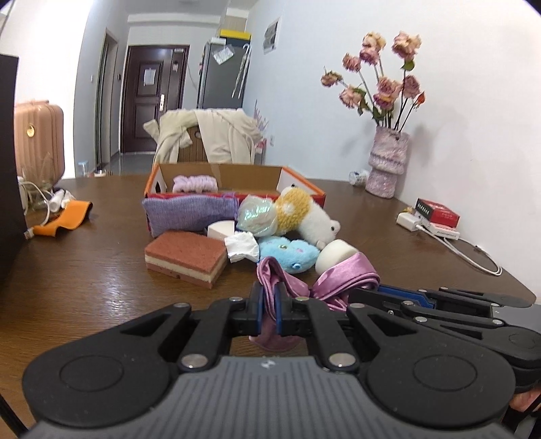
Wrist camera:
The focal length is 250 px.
Query: If a plate must go to the left of both the purple knitted pouch and the blue plush in the image, which one must it go beside, the blue plush or the purple knitted pouch? Answer in JSON.
Result: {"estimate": "the purple knitted pouch"}
Query: When the blue plush and the brown layered sponge are slid together sideways, which edge of the blue plush makes contact, left or right? Answer in JSON.
Result: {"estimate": "left"}
Query: Pulled directly away from the camera, would the pink scrunchie lead the way ahead of the blue plush? Answer in JSON.
Result: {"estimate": "yes"}
Query: To guide a person at the camera from the brown layered sponge to the yellow-white plush animal, do I say go right or left? Answer in JSON.
Result: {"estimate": "right"}
